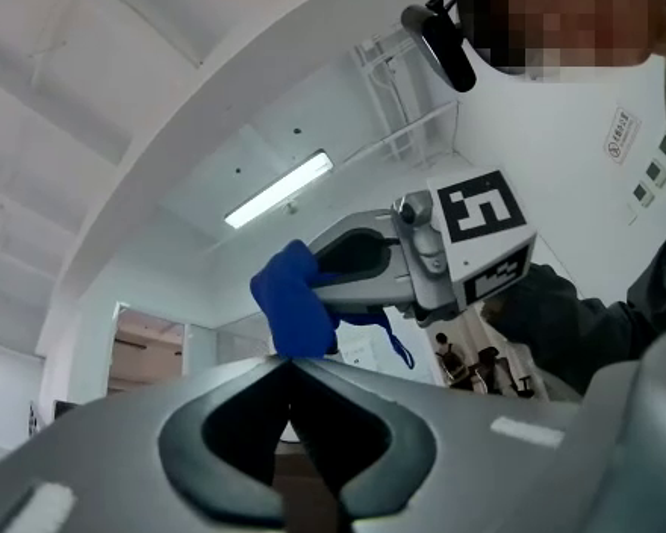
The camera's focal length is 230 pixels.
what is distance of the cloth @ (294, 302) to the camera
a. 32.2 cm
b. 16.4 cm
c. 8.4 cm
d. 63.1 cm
b. 16.4 cm
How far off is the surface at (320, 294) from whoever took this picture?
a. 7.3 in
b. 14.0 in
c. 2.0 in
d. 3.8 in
a. 7.3 in
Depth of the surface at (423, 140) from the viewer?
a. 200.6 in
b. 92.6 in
b. 92.6 in
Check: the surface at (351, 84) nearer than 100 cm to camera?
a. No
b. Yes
a. No
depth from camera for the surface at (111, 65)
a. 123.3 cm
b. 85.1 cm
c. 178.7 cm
b. 85.1 cm
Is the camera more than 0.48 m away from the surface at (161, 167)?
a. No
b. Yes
b. Yes
